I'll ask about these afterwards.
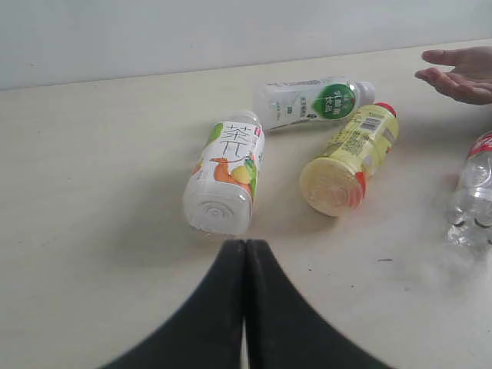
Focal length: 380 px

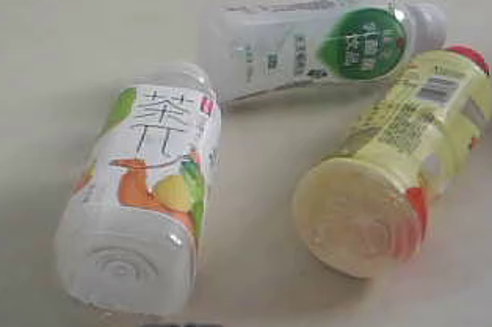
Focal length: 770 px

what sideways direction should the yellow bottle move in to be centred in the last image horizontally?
left
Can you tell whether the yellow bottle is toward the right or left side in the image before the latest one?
right
